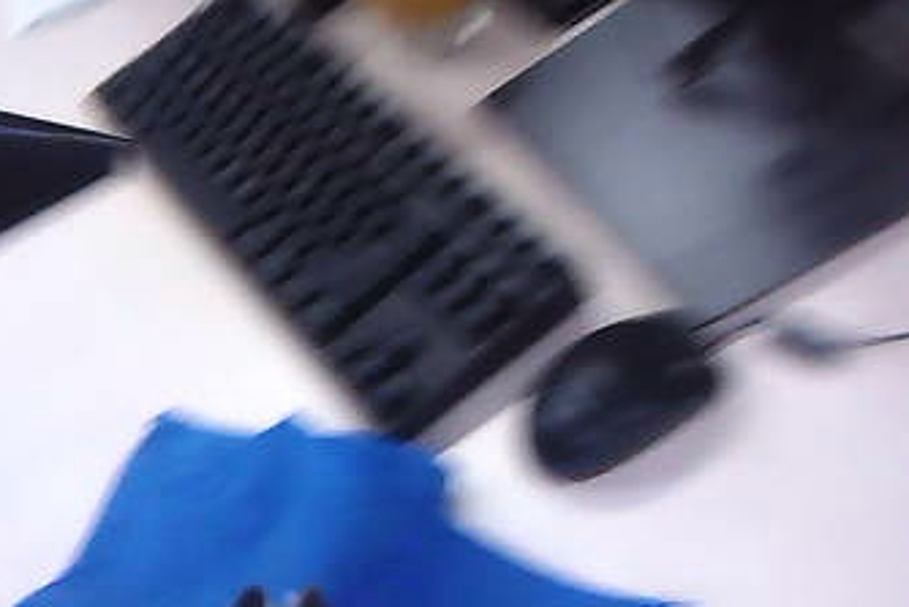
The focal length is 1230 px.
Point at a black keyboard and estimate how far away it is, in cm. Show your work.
Pixel: (398, 265)
Opposite edges: (250, 271), (414, 132)
Size in pixels = sqrt((414 - 250)^2 + (271 - 132)^2) = 215 px
Real size ≈ 12.5 cm
Distance from the camera = focal length * real size / size in pixels = 1230 * 12.5 / 215 = 71.5 cm
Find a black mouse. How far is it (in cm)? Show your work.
Pixel: (630, 379)
Opposite edges: (534, 442), (698, 340)
Size in pixels = sqrt((698 - 534)^2 + (442 - 340)^2) = 193 px
Real size ≈ 9.7 cm
Distance from the camera = focal length * real size / size in pixels = 1230 * 9.7 / 193 = 61.8 cm
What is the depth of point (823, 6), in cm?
68.9
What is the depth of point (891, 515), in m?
0.563
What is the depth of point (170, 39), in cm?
85.3
